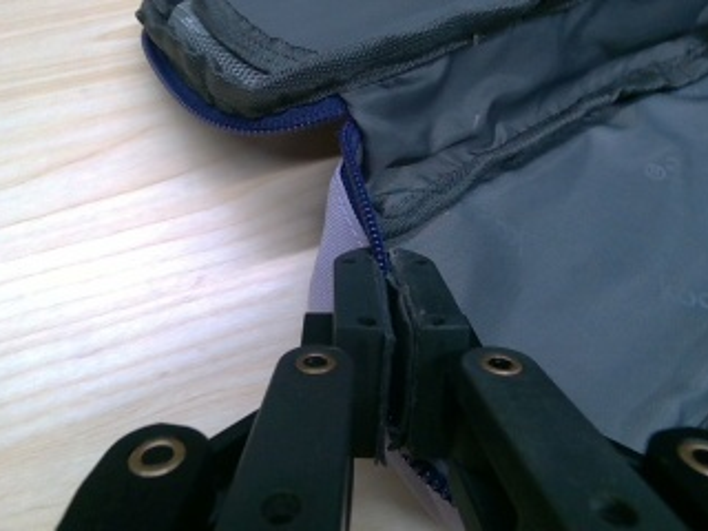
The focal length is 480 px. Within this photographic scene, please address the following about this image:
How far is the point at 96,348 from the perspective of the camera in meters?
0.13

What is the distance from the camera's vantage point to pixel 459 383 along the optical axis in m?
0.07

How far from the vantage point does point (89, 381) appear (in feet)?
0.40

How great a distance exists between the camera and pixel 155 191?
149mm

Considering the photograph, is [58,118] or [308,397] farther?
[58,118]

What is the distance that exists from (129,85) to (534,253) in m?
0.15

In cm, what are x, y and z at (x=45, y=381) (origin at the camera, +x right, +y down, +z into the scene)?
(-8.1, 3.0, 12.2)

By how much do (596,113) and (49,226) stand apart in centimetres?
20.0

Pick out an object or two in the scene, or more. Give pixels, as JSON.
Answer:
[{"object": "blue zipper", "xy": [363, 204]}]

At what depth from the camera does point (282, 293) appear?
0.455ft

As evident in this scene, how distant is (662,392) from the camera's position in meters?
0.14

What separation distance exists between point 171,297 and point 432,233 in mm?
82

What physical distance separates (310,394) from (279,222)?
9.1cm

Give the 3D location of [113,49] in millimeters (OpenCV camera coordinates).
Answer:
(-89, -80, 174)

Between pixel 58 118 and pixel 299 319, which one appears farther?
pixel 58 118

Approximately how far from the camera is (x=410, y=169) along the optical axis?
0.16 metres

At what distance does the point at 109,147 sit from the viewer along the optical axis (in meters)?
0.15
